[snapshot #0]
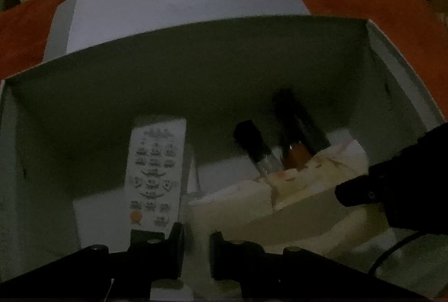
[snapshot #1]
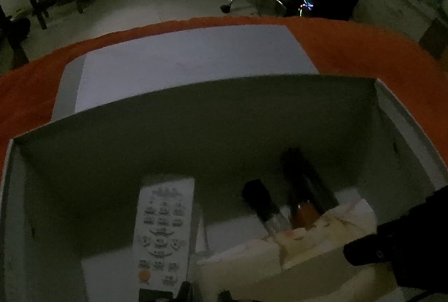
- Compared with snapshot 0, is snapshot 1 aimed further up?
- yes
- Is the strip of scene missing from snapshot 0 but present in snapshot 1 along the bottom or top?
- top
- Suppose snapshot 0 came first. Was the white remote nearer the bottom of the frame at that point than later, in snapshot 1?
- no
